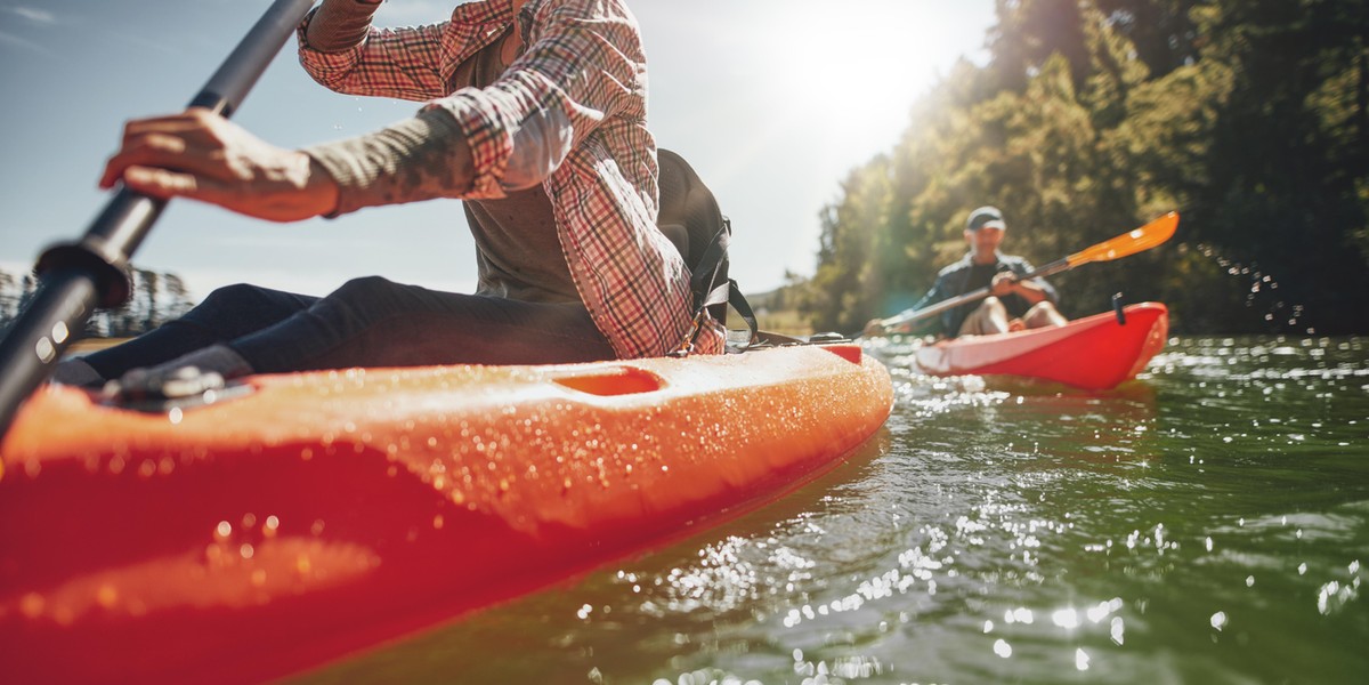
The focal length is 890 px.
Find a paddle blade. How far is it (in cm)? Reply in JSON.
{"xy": [1128, 241], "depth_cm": 440.4}
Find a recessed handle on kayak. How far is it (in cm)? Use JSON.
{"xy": [614, 381], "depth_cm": 150.5}
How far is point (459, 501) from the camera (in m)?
1.213
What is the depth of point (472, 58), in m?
1.799
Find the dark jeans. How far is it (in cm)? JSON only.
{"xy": [369, 330], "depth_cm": 140.6}
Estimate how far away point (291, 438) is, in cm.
109.6
